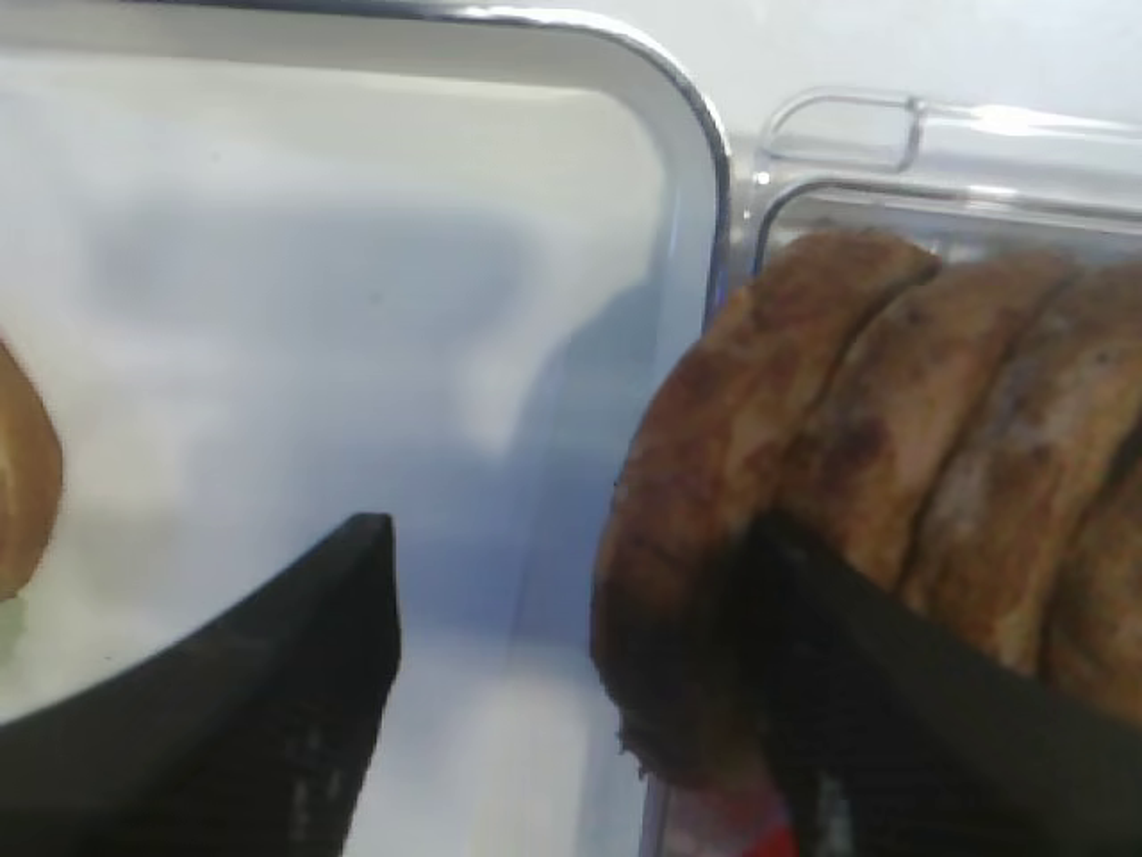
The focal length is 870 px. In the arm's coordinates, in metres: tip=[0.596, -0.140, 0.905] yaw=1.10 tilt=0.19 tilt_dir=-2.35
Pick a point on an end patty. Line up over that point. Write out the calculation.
End patty: pixel (707, 534)
Going straight down, the gripper lands at: (630, 419)
Offset right in the image: about 0.019 m
Offset up in the image: about 0.012 m, ignoring height (the point only appears below the landing spot because of the viewpoint)
Image right, in the arm's axes = (cos(yaw), sin(yaw)) = (cos(1.10), sin(1.10)) = (0.454, 0.891)
Image up, in the arm's axes = (-sin(yaw), cos(yaw)) = (-0.891, 0.454)
Move = offset right * image right + offset up * image up = 0.019 * (0.454, 0.891) + 0.012 * (-0.891, 0.454) = (-0.002, 0.022) m
New position = tip + move = (0.596, -0.140) + (-0.002, 0.022) = (0.594, -0.118) m
Length of the move = sqrt((-0.002)^2 + 0.022^2) = 0.022 m
Lined up to begin with (within 0.02 m)? 0.022 >= 0.02, so no
